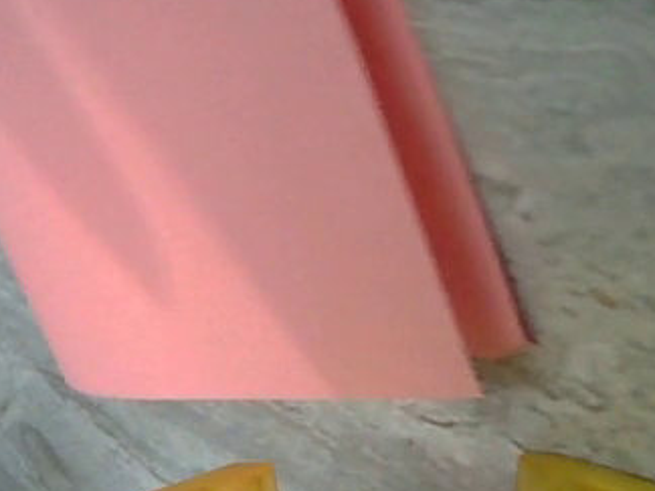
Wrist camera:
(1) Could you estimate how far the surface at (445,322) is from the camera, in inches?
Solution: 3.5 in
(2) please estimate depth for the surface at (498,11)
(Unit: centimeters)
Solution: 6.6 cm
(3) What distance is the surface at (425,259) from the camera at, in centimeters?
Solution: 8.7 cm
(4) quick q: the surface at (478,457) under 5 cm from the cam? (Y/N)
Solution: N
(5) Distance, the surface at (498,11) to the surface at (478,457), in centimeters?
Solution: 5.7 cm
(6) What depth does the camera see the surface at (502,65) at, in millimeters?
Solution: 68 mm
